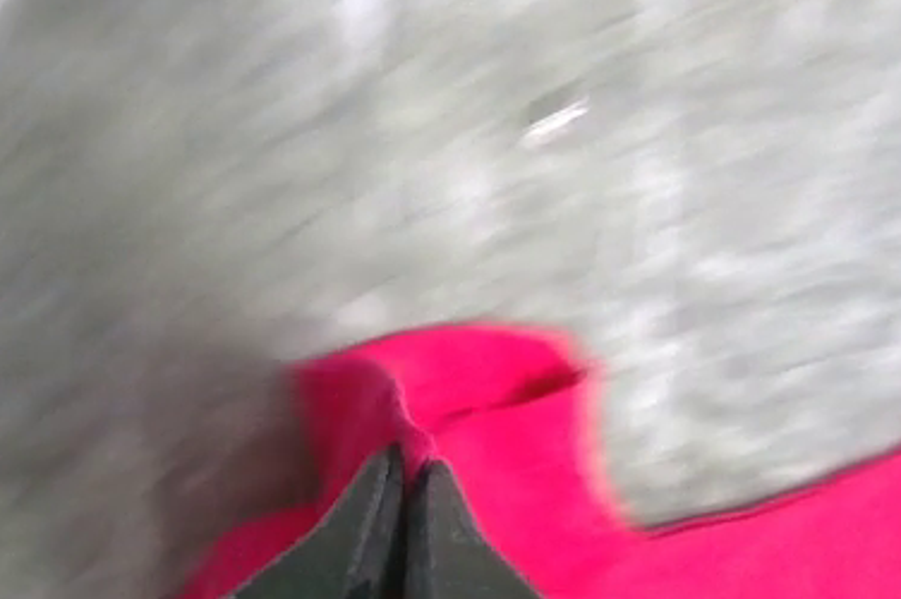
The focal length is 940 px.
Robot, how far forward along the tool axis is the fabric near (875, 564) from your fingertips? Use inches. -> 4.6 inches
From the wrist camera, does the fabric show up left or right of the gripper? -> right
